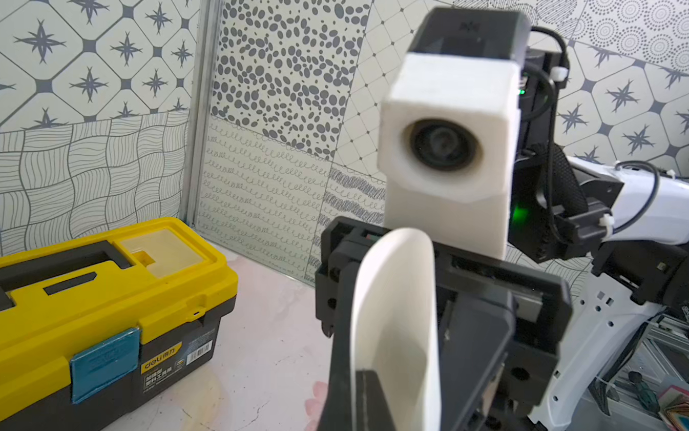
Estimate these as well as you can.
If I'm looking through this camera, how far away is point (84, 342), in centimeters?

36.2 centimeters.

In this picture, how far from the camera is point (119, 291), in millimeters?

403 millimeters.

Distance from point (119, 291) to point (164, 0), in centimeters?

52.2 centimeters.

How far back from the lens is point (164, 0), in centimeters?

63.8 centimeters.

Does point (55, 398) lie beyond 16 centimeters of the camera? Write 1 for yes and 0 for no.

1

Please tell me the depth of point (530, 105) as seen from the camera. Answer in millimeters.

183 millimeters.

